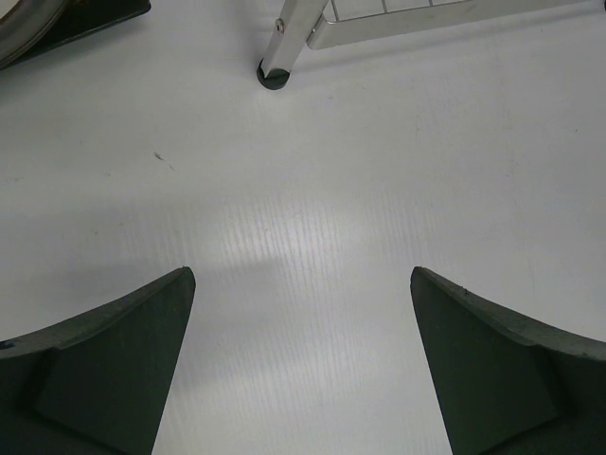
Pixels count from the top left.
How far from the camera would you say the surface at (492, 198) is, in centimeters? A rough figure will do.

The camera is 33 cm from the surface at (492, 198).

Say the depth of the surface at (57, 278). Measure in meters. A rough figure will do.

About 0.23 m from the camera.

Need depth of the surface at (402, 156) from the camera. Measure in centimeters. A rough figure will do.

It's roughly 30 cm from the lens.

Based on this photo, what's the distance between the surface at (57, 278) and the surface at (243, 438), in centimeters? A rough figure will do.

About 16 cm.

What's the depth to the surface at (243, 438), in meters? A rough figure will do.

Depth: 0.26 m.

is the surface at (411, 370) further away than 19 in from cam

no

